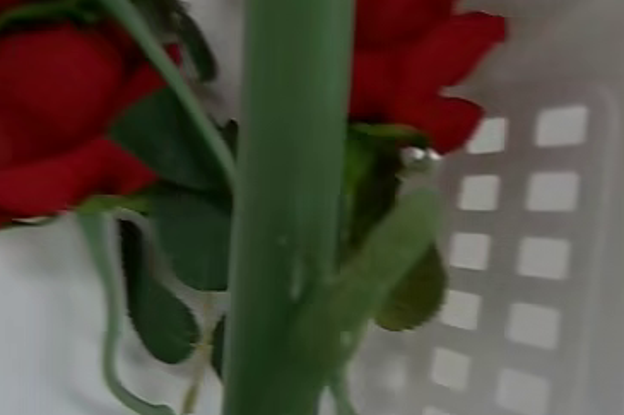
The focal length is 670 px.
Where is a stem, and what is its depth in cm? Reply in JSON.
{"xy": [94, 231], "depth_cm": 24.8}
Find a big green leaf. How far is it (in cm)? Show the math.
Position in the image: (168, 328)
Opposite edges: (121, 254), (185, 359)
Span in pixels = √((185 − 121)² + (359 − 254)²) = 123 px
Physical span ≈ 4.6 cm
Depth = focal length × physical span ÷ span in pixels = 670 × 4.6 ÷ 123 = 25.1 cm
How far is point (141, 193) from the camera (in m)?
0.223
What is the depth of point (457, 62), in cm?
21.9
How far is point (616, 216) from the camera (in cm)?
22.2
